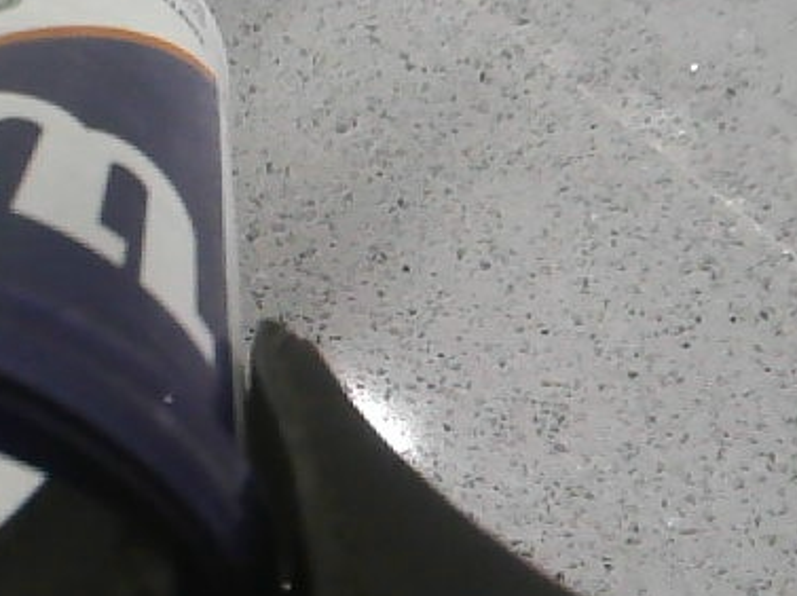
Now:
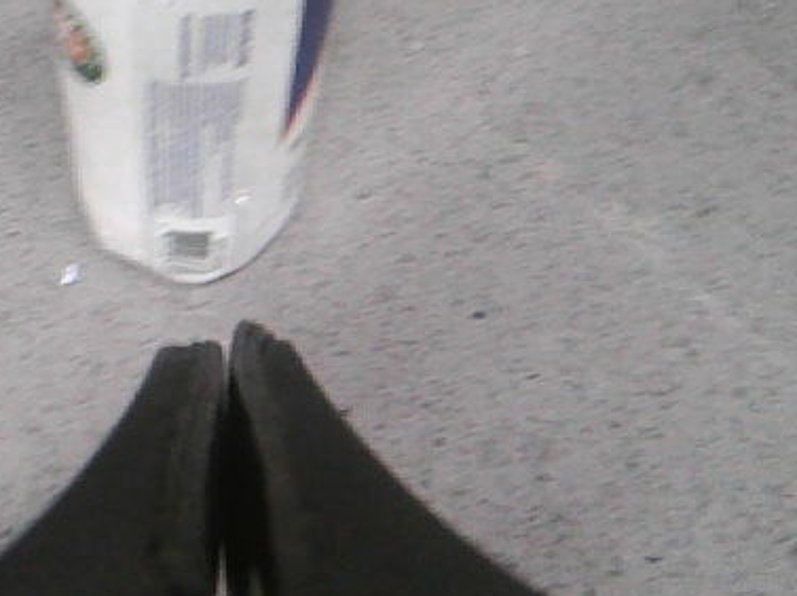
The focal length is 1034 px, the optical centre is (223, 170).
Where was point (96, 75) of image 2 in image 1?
moved
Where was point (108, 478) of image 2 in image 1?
on the gripper
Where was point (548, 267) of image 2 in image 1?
[559, 196]
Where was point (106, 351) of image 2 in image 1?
hidden
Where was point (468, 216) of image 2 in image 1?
[466, 142]
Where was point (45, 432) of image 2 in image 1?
hidden
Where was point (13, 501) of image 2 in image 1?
out of view
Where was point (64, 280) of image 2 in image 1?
hidden
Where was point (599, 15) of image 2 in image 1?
out of view
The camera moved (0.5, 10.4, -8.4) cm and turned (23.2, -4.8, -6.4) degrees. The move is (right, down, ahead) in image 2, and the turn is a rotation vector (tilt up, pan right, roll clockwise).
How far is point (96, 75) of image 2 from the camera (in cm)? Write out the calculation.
In image 1: it moved, so can't triangulate
Estimated depth ≈ 24.8 cm
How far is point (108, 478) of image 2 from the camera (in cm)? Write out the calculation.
In image 1: it moves with the camera, so can't triangulate
Estimated depth ≈ 8.5 cm
